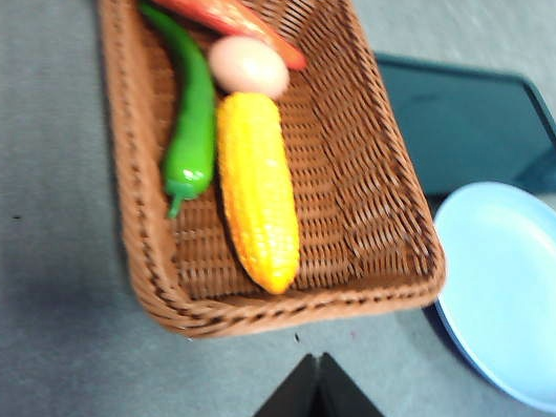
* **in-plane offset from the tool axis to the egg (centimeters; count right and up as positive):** [-5.0, 7.5]
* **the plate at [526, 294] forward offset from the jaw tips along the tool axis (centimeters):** 28.3
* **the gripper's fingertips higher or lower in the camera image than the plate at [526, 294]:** lower
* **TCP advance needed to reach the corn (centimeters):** 18.0
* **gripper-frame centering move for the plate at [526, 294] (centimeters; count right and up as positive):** [18.5, -11.5]
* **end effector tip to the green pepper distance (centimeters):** 23.1
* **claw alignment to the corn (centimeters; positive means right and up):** [-3.9, 0.5]
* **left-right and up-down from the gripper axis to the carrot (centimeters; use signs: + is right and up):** [-6.6, 11.0]
